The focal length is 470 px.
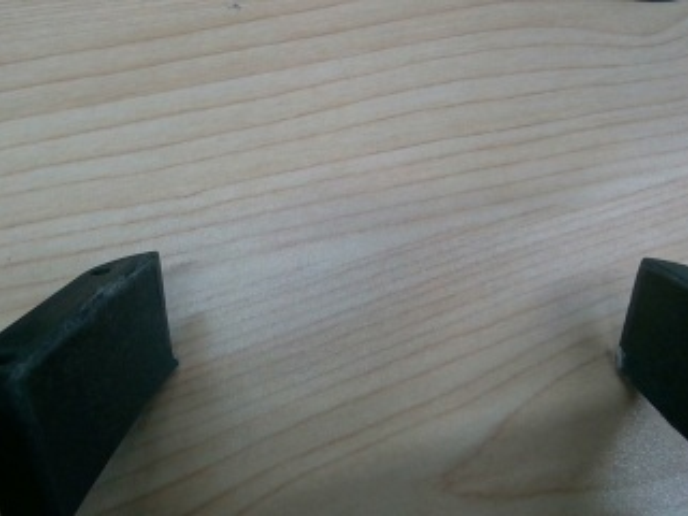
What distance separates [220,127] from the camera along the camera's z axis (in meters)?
0.122

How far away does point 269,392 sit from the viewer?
0.094 m

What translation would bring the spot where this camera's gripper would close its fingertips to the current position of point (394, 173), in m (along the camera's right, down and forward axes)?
(0.001, -0.029, 0.003)

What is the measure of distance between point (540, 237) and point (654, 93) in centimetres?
6.0

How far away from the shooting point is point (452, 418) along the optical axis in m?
0.092

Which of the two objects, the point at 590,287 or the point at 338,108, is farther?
the point at 338,108

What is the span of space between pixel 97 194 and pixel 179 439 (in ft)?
0.205

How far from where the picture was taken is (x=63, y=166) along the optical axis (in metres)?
0.117

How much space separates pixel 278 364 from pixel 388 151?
5.9cm

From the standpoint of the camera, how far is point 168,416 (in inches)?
3.63

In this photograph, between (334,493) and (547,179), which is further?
(547,179)

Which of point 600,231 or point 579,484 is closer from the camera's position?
point 579,484

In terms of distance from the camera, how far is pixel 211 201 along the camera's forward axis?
11.3cm

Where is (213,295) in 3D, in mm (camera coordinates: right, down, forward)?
(-29, 8, 103)

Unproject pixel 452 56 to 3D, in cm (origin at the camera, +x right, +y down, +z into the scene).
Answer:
(3.1, -5.7, 13.2)

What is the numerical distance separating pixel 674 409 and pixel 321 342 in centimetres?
6.3

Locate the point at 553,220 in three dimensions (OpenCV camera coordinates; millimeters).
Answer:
(50, -9, 110)

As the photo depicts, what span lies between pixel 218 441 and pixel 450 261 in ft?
0.203

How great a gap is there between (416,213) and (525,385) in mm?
45

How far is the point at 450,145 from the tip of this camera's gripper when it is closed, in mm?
40

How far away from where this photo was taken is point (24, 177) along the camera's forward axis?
116 millimetres

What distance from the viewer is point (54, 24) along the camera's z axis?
138mm

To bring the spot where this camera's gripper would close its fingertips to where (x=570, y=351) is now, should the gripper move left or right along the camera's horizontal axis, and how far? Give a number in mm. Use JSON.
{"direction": "right", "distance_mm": 36}

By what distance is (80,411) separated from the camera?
0.204ft

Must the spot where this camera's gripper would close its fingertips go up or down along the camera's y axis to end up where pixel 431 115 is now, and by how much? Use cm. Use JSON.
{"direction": "up", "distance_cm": 4.6}
